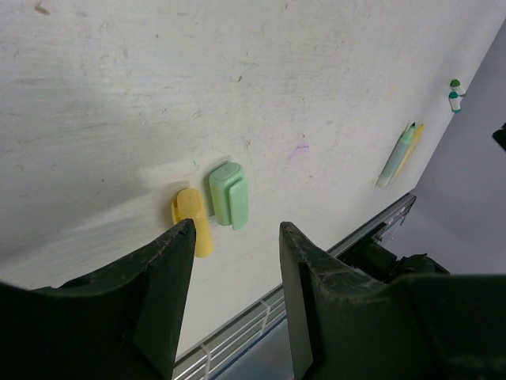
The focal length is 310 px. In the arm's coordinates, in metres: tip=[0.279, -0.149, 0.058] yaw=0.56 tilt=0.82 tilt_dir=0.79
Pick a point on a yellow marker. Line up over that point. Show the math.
Yellow marker: at (186, 206)
Going straight down, the gripper lands at: (189, 193)
Error right in the image ≈ -0.004 m
Error up in the image ≈ -0.005 m
Image right, in the arm's axes = (cos(yaw), sin(yaw)) = (cos(0.56), sin(0.56)) = (0.847, 0.531)
Image up, in the arm's axes = (-sin(yaw), cos(yaw)) = (-0.531, 0.847)
Move = error right × image right + error up × image up = -0.004 × (0.847, 0.531) + (-0.005) × (-0.531, 0.847) = (-0.001, -0.006) m
Target = tip + move = (0.279, -0.149) + (-0.001, -0.006) = (0.278, -0.155) m
Distance to move = √((-0.001)² + (-0.006)²) = 0.006 m
Lined up before the move (within 0.02 m)? 0.006 < 0.02, so yes
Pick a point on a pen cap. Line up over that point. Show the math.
Pen cap: at (227, 180)
Going straight down, the gripper lands at: (189, 193)
Error right in the image ≈ 0.025 m
Error up in the image ≈ -0.004 m
Image right, in the arm's axes = (cos(yaw), sin(yaw)) = (cos(0.56), sin(0.56)) = (0.847, 0.531)
Image up, in the arm's axes = (-sin(yaw), cos(yaw)) = (-0.531, 0.847)
Move = error right × image right + error up × image up = 0.025 × (0.847, 0.531) + (-0.004) × (-0.531, 0.847) = (0.023, 0.010) m
Target = tip + move = (0.279, -0.149) + (0.023, 0.010) = (0.302, -0.139) m
Distance to move = √(0.023² + 0.010²) = 0.025 m
Lined up before the move (within 0.02 m)? 0.025 ≥ 0.02, so no
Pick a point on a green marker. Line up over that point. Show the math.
Green marker: at (403, 144)
Going straight down, the gripper lands at: (189, 193)
Error right in the image ≈ 0.362 m
Error up in the image ≈ -0.131 m (measured parallel to the ground, though from here the point appears above the landing spot)
Image right, in the arm's axes = (cos(yaw), sin(yaw)) = (cos(0.56), sin(0.56)) = (0.847, 0.531)
Image up, in the arm's axes = (-sin(yaw), cos(yaw)) = (-0.531, 0.847)
Move = error right × image right + error up × image up = 0.362 × (0.847, 0.531) + (-0.131) × (-0.531, 0.847) = (0.376, 0.081) m
Target = tip + move = (0.279, -0.149) + (0.376, 0.081) = (0.655, -0.068) m
Distance to move = √(0.376² + 0.081²) = 0.385 m
Lined up before the move (within 0.02 m)? 0.385 ≥ 0.02, so no
